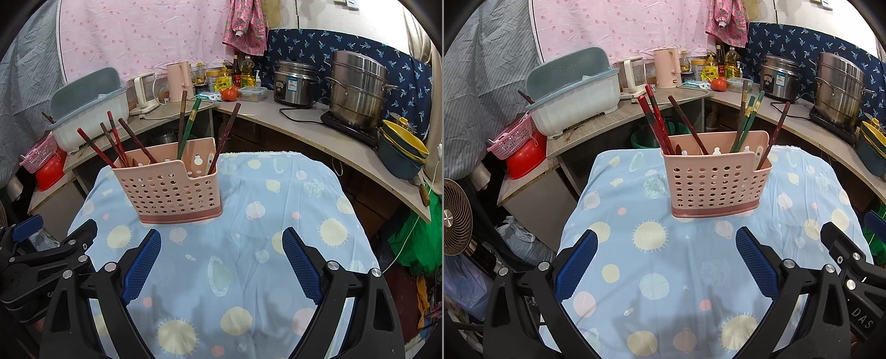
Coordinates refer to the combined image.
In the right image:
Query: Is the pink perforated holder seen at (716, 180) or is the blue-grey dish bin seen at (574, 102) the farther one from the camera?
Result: blue-grey dish bin
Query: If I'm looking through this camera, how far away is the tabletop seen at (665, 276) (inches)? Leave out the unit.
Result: 9.7
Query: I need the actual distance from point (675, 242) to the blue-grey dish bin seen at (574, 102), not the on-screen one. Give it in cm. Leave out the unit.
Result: 59.2
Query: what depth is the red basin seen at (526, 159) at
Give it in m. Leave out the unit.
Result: 0.553
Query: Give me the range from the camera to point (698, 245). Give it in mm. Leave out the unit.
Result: 280
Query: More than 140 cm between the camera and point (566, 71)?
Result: No.
